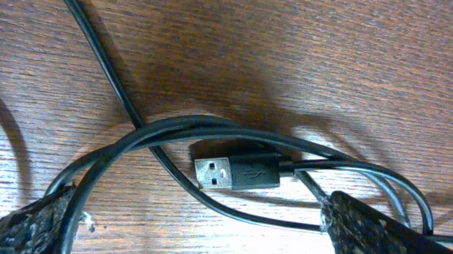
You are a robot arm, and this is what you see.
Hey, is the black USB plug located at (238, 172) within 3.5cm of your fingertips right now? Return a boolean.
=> True
